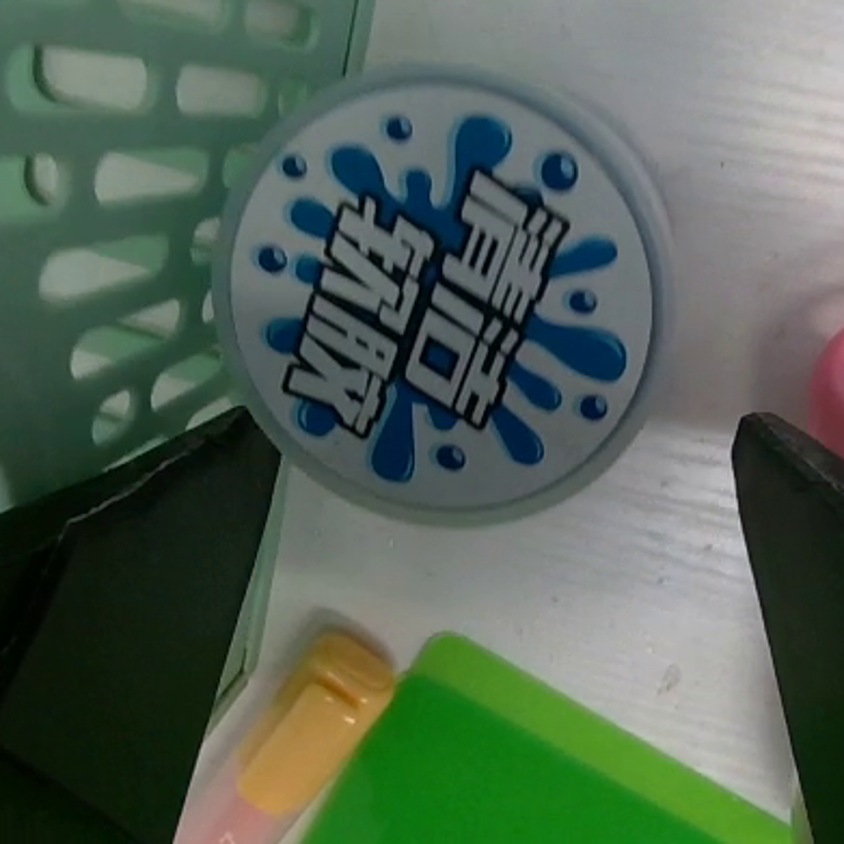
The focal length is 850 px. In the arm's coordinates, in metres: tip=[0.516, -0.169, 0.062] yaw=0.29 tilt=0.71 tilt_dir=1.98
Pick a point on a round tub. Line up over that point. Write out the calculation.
Round tub: pixel (441, 294)
Where the gripper would land: (502, 429)
Gap right in the picture ~ -0.003 m
Gap up in the picture ~ 0.028 m
Picture right, in the arm's axes = (cos(yaw), sin(yaw)) = (cos(0.29), sin(0.29)) = (0.958, 0.286)
Picture up, in the arm's axes = (-sin(yaw), cos(yaw)) = (-0.286, 0.958)
Move = gap right * picture right + gap up * picture up = -0.003 * (0.958, 0.286) + 0.028 * (-0.286, 0.958) = (-0.011, 0.026) m
New position = tip + move = (0.516, -0.169) + (-0.011, 0.026) = (0.505, -0.143) m
Length of the move = sqrt((-0.011)**2 + 0.026**2) = 0.028 m
Lined up already (within 0.02 m)? 0.028 >= 0.02, so no
